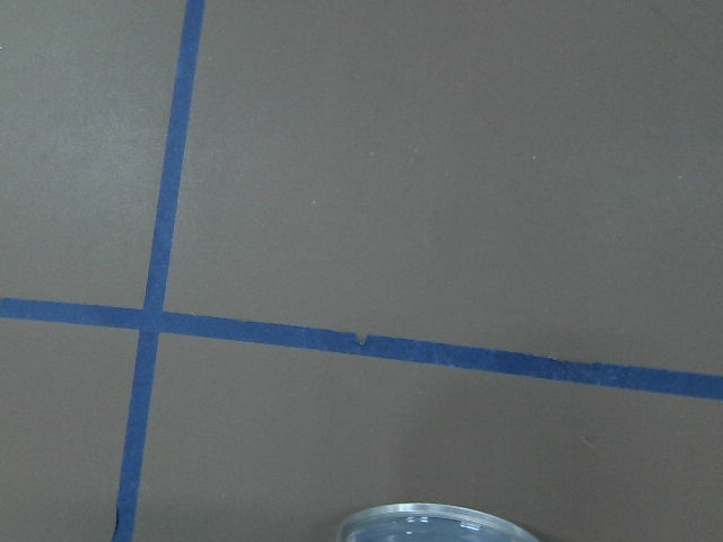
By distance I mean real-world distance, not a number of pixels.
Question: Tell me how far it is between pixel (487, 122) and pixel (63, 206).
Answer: 8.5 inches

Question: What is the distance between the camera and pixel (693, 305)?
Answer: 8.9 inches

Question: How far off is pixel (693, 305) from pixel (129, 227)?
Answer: 10.4 inches

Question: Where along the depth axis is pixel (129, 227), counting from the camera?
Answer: 10.3 inches

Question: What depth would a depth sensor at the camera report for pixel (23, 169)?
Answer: 10.7 inches

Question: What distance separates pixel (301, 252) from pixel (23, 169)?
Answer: 6.1 inches

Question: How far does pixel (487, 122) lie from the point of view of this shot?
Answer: 9.6 inches

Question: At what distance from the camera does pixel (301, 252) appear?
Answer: 9.8 inches

